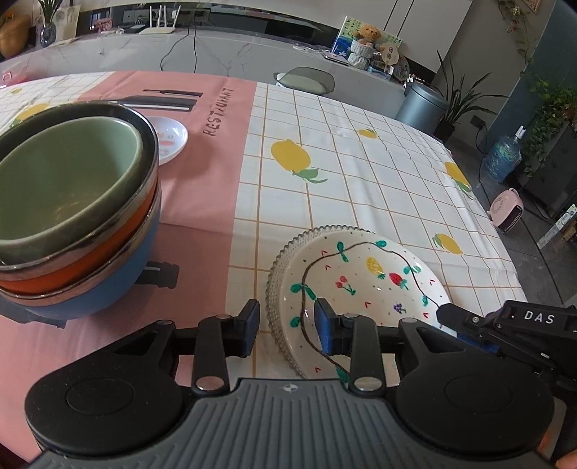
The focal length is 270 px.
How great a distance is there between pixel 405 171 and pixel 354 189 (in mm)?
129

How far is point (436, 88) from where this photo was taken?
4.592 ft

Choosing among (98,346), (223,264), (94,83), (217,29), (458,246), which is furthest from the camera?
(217,29)

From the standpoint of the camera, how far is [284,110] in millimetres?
370

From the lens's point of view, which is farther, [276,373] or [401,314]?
[401,314]

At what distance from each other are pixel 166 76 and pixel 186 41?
1.018 meters

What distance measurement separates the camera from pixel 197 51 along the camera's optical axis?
3.501 feet

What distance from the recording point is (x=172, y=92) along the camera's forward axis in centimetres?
33.3

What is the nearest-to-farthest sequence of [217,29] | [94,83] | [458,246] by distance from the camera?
[458,246] < [94,83] < [217,29]

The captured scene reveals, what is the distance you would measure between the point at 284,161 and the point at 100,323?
234 millimetres

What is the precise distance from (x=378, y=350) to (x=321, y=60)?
145.4 centimetres

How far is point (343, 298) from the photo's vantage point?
0.184 metres

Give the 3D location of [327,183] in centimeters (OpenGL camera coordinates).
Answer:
(4.1, 6.2, -28.0)

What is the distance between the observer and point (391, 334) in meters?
0.089

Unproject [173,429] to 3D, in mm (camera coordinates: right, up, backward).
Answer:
(-24, -39, -42)

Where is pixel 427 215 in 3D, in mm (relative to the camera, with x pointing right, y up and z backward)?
(170, 32, -301)

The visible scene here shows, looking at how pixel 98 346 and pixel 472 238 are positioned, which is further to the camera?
pixel 472 238

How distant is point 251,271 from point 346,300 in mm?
70

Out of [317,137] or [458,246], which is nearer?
[458,246]

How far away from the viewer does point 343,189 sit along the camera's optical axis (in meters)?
0.280

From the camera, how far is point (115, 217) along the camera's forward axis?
85 mm

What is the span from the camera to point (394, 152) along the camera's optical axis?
0.384 m

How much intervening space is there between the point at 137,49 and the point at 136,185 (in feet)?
5.055
